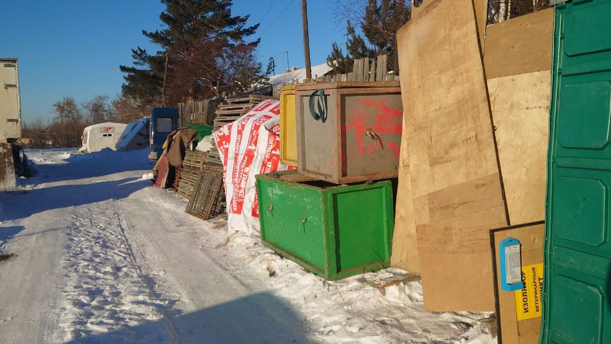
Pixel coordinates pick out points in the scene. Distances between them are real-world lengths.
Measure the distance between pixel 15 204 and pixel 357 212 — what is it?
911 cm

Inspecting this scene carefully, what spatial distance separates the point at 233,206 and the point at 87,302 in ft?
9.75

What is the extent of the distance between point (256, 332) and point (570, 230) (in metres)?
2.69

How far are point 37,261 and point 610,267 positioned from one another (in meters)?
6.60

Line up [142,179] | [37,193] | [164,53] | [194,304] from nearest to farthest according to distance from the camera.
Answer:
1. [194,304]
2. [37,193]
3. [142,179]
4. [164,53]

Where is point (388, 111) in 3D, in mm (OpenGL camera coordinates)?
(932, 680, -4875)

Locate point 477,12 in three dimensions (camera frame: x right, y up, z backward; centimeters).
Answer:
(146, 136, -372)

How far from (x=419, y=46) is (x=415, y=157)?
1.07 meters

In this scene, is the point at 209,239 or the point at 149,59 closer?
the point at 209,239

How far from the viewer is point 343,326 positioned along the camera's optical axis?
3914 millimetres

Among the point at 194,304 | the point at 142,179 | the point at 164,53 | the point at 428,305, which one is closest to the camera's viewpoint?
the point at 428,305

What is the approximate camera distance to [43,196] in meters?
11.3

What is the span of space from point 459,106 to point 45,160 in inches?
860

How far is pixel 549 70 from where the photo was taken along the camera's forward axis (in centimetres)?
323

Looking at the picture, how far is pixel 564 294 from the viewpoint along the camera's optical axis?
2.75m

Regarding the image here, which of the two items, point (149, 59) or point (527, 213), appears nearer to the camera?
point (527, 213)

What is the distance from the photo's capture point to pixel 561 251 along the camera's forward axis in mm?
2732

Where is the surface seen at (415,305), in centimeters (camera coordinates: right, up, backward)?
(102, -125, -410)

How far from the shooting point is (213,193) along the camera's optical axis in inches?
341

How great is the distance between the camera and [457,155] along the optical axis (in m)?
3.81

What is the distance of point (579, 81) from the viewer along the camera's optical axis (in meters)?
2.57

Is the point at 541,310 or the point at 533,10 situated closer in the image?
the point at 541,310

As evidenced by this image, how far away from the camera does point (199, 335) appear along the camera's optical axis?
3966 millimetres
